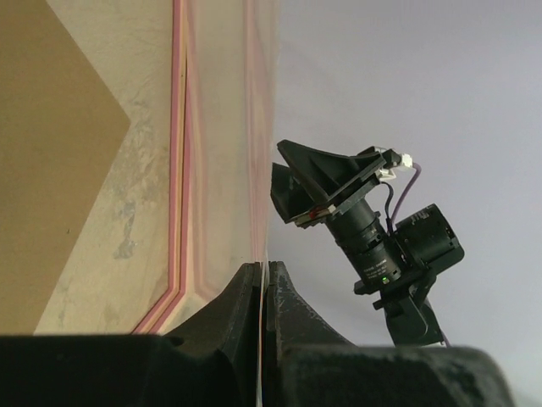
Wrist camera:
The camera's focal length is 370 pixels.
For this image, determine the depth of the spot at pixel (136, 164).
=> 0.332 m
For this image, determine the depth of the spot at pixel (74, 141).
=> 0.245 m
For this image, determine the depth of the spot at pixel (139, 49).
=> 0.300 m
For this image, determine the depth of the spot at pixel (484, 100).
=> 0.572 m
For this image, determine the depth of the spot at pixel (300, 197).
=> 0.444 m
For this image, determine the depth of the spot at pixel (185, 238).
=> 0.468 m
